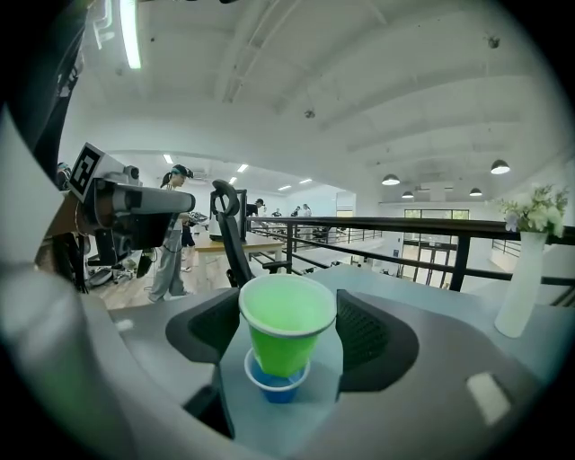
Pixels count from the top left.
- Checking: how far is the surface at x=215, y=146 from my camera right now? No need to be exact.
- 238 cm.
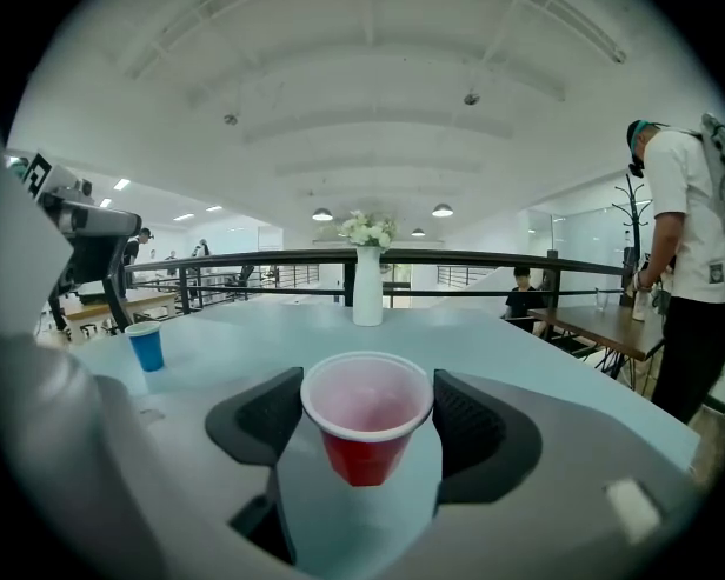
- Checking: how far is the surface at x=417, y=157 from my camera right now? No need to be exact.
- 347 cm.
